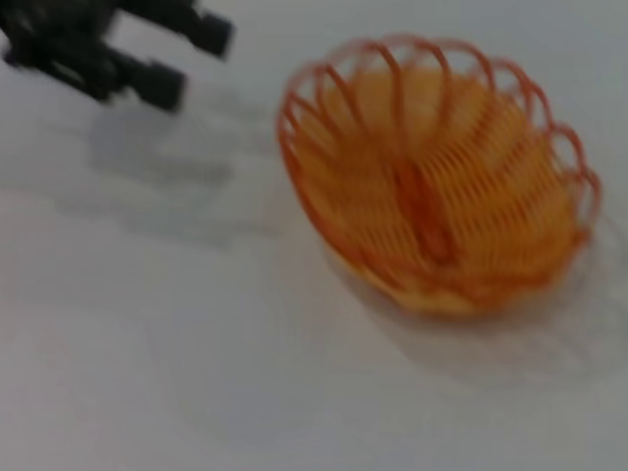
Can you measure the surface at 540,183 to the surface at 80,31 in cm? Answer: About 20.2 cm apart.
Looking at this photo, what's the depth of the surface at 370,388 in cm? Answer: It's about 32.0 cm away.
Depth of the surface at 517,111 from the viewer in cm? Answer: I'd say 39.0 cm.
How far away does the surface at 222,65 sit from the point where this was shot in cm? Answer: Roughly 50.5 cm from the viewpoint.
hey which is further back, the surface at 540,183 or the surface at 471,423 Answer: The surface at 540,183 lies farther out.
